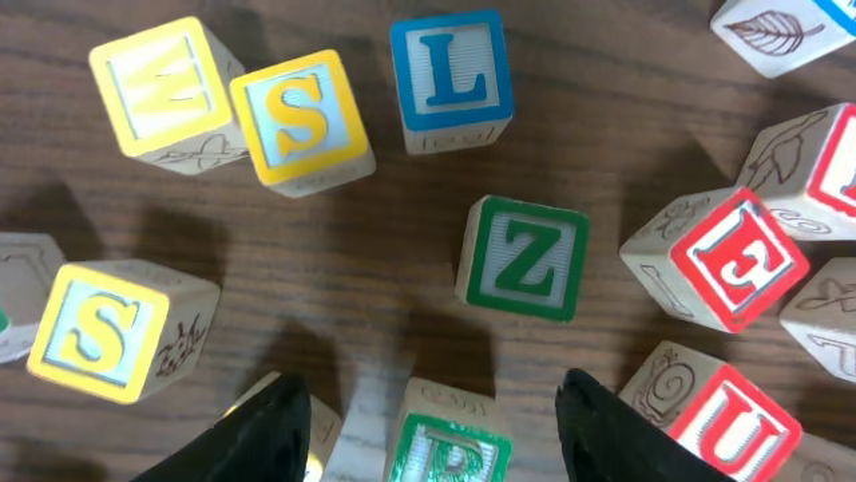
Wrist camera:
On the horizontal axis of the image, the gripper is positioned relative to the wooden block at column 165, row 68 on the right.
direction to move the wooden block at column 165, row 68 to reach the yellow cube at column 296, row 105, left or right: right
